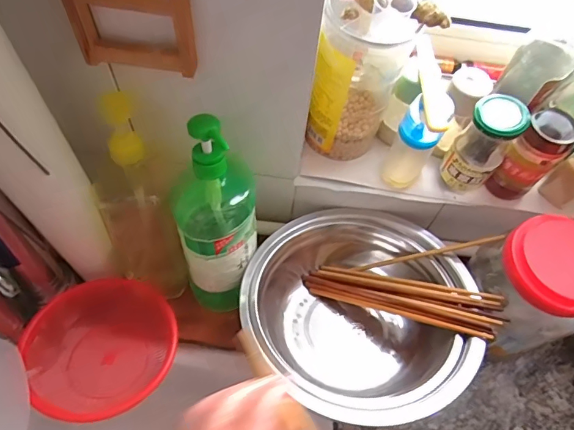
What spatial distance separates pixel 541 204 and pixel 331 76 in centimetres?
34.2

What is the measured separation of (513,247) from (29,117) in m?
0.504

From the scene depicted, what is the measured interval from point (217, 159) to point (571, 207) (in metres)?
0.475

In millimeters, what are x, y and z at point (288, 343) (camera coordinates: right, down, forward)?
(2, 162, 561)

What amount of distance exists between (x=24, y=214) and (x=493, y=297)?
1.727 ft

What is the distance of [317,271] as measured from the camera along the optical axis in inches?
24.90

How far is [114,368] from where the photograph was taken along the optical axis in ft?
1.818

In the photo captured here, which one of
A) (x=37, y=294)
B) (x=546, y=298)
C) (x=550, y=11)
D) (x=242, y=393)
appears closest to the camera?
(x=242, y=393)

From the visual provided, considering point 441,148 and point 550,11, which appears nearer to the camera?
point 441,148

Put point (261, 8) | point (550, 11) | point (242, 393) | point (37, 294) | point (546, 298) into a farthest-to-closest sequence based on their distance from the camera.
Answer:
1. point (550, 11)
2. point (37, 294)
3. point (546, 298)
4. point (261, 8)
5. point (242, 393)

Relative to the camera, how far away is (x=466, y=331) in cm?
51.3

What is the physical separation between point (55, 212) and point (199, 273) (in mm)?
171

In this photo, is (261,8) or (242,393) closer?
(242,393)

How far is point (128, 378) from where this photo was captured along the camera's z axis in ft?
1.793

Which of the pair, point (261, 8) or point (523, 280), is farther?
point (523, 280)

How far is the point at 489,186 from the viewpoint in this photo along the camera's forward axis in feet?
1.933

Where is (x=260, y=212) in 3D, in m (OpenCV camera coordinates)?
(-0.039, -0.004, 0.672)

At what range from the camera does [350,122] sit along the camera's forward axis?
56.3 cm

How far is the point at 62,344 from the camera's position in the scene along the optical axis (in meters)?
0.573

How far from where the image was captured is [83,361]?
1.835 feet

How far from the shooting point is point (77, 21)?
0.377m

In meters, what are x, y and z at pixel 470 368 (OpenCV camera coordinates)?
(0.202, 0.169, 0.489)

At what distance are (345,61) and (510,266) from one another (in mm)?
294
